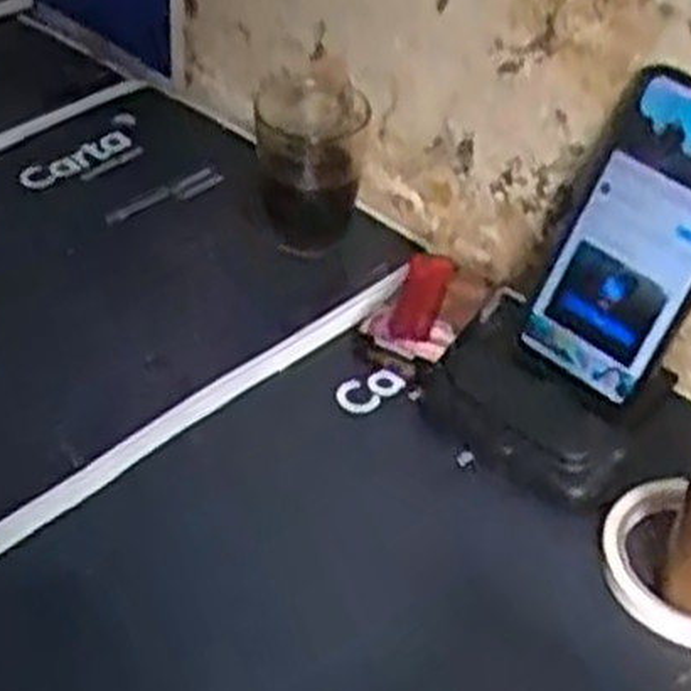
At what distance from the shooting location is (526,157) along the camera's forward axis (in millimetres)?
713

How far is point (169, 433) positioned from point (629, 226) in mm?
265

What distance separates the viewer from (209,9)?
2.890ft

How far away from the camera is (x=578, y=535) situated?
1.891 feet

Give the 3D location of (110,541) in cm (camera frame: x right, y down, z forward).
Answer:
(-11.2, 9.4, 56.3)

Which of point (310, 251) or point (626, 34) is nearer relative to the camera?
point (626, 34)

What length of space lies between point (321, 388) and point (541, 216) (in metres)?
0.19

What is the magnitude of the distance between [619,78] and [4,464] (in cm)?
50.4

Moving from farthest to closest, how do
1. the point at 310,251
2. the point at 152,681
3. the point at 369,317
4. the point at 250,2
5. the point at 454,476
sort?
the point at 250,2, the point at 310,251, the point at 369,317, the point at 454,476, the point at 152,681

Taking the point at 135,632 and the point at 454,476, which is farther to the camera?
the point at 454,476

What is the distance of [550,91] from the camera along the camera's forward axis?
26.64 inches

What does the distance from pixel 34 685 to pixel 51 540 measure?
6.8cm

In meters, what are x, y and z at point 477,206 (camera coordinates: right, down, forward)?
(0.085, -0.089, 0.750)

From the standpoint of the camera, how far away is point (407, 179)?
0.80 meters

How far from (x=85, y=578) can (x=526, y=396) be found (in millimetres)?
251

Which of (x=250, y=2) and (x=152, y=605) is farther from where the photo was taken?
(x=250, y=2)

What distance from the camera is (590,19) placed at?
2.109 ft

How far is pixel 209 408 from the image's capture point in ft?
2.06

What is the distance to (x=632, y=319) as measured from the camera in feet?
2.04

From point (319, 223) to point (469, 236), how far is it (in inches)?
3.90

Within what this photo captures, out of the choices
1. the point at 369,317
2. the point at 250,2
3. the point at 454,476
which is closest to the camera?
the point at 454,476

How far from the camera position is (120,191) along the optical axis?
81.9 cm

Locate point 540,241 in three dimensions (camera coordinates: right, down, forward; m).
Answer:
(0.122, -0.065, 0.733)
